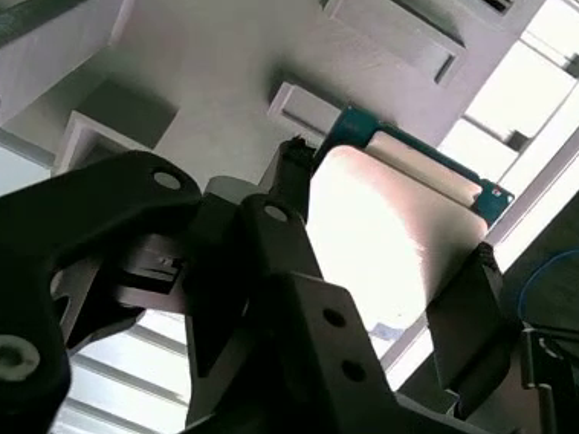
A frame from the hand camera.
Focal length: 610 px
The camera is separated from the spot at pixel (544, 358) by 4.4 inches.
As for the spot at pixel (347, 220) and the spot at pixel (504, 254), the farther away is the spot at pixel (504, 254).
Relative to the camera, the spot at pixel (295, 365) sits at a depth of 3.1 inches.
Out of the spot at pixel (332, 430) and the spot at pixel (168, 280), the one further from the camera is the spot at pixel (168, 280).
The actual distance between the spot at pixel (347, 220) and the spot at pixel (95, 16) is close to 5.2 inches.
The distance between the lens and the spot at pixel (95, 16) is 8.7 inches.
